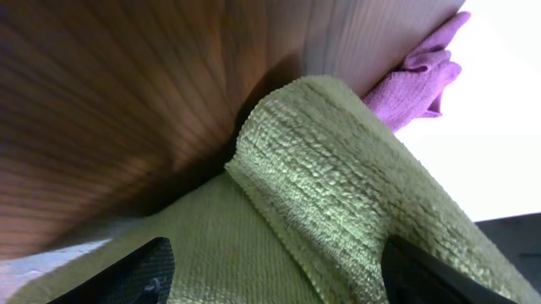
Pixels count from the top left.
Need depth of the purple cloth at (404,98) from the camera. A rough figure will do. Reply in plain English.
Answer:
The camera is 0.32 m from the purple cloth.
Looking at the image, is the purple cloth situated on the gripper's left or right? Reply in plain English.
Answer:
The purple cloth? right.
